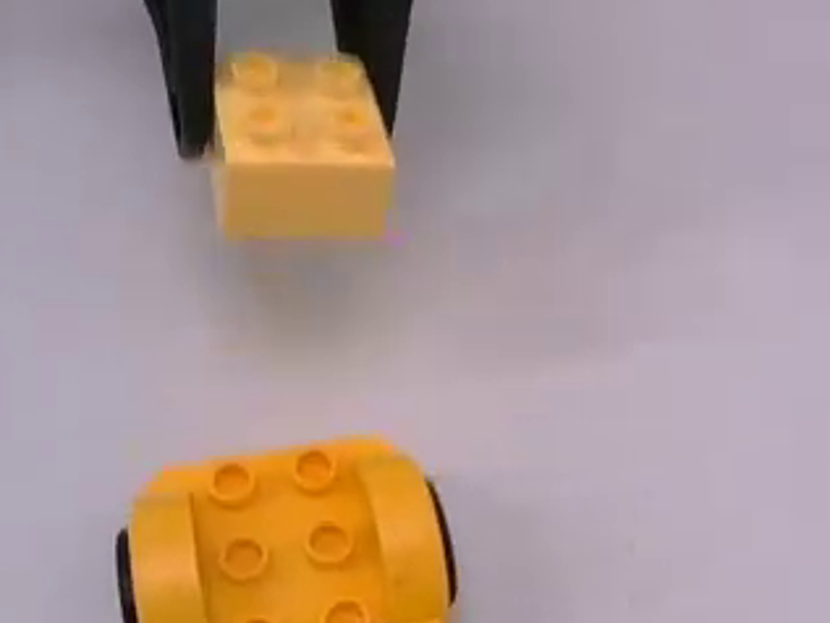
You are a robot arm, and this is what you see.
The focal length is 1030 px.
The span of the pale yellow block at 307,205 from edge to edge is 3 cm.
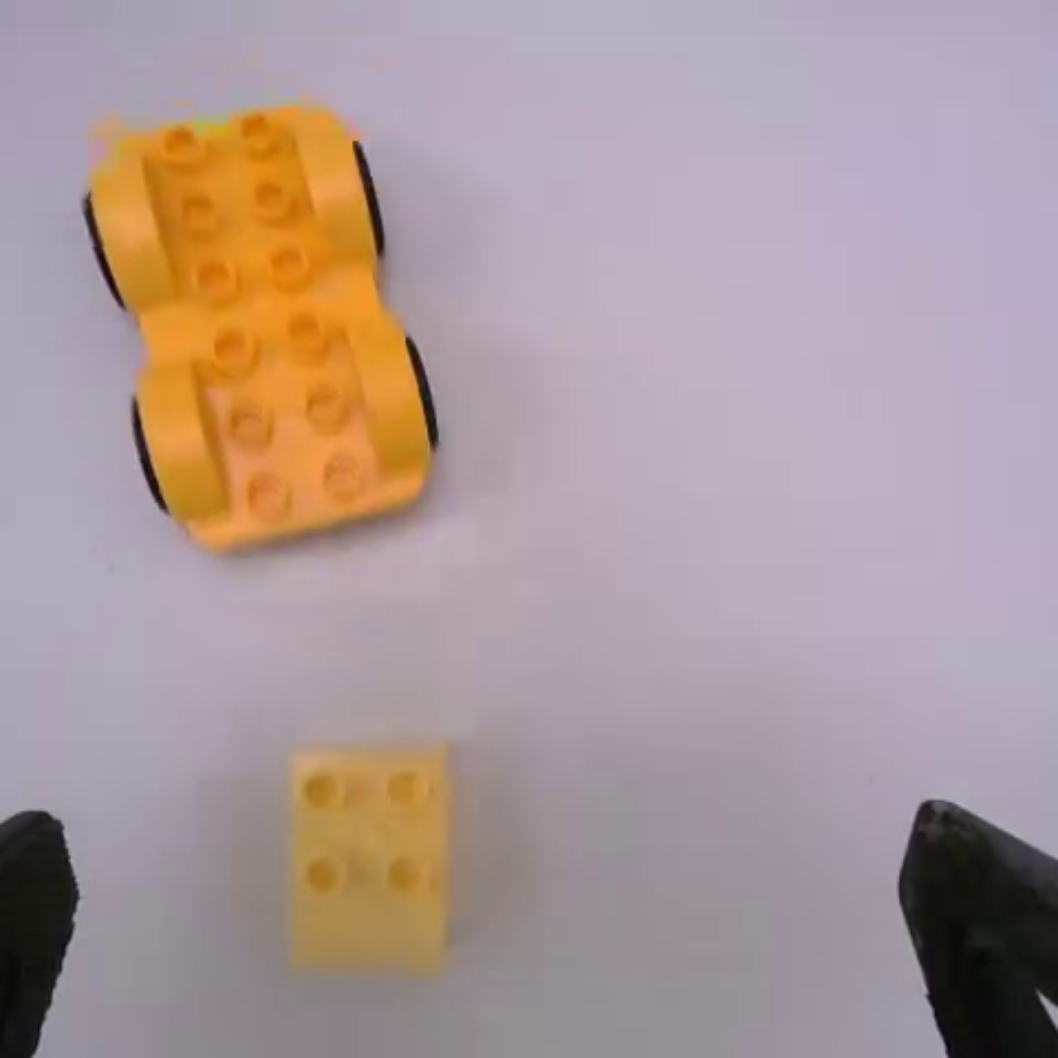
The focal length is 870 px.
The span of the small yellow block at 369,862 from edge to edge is 3 cm.
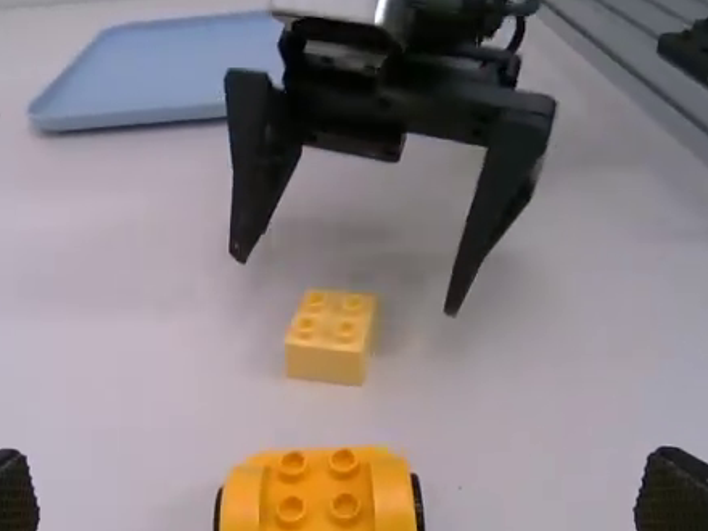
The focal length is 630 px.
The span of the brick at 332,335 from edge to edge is 3 cm.
